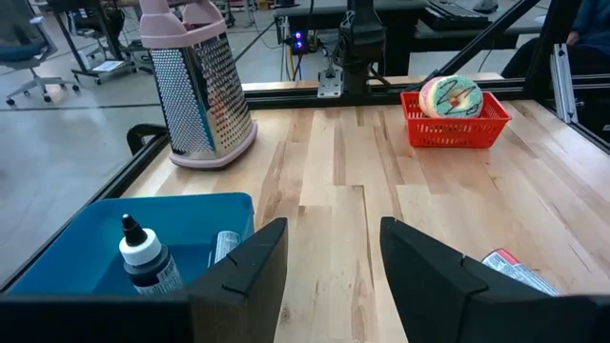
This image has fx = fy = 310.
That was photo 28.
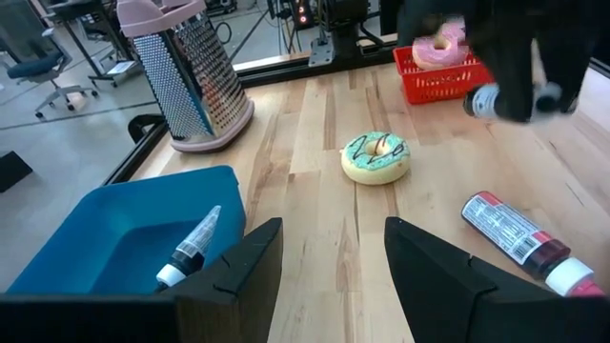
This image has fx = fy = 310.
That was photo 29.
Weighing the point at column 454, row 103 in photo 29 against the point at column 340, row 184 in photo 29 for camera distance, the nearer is the point at column 340, row 184 in photo 29.
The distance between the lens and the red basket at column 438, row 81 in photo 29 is 17.9 inches.
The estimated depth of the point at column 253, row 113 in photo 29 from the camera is 23.0 inches.
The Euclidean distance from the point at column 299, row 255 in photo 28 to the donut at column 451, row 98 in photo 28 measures 13.3 inches.
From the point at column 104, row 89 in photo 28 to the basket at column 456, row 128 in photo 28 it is 169.5 inches.
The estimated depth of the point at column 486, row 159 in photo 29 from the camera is 14.1 inches.
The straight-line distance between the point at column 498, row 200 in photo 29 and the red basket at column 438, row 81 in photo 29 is 9.7 inches.
